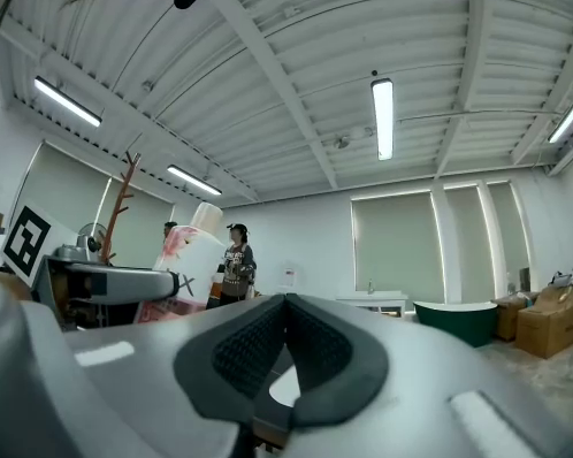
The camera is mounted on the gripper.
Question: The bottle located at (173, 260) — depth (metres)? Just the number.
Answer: 0.15

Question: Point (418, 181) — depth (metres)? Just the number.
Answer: 2.79

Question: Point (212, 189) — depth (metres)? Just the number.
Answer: 3.16

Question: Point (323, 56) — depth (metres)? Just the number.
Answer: 1.12

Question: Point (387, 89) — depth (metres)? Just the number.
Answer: 1.07

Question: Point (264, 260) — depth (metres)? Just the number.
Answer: 3.79

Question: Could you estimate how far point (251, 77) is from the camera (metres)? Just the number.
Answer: 1.36

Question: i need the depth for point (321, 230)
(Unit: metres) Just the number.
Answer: 3.43

